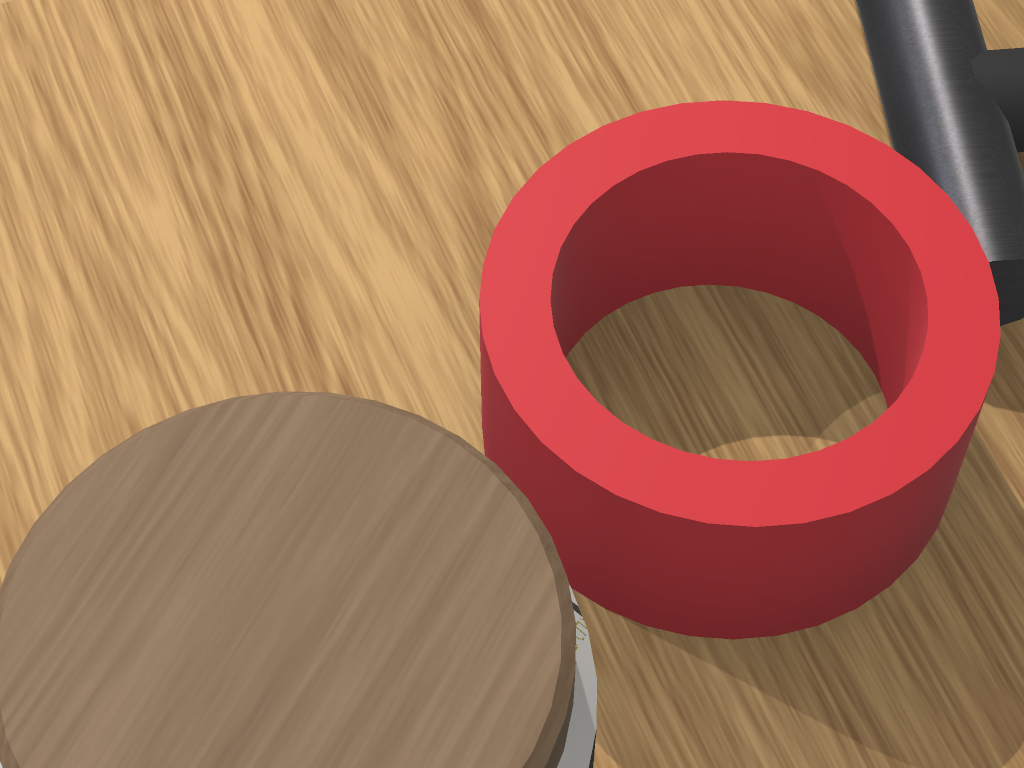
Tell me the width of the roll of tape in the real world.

About 102 millimetres, judging by the image.

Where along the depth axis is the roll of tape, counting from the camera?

Roughly 461 millimetres.

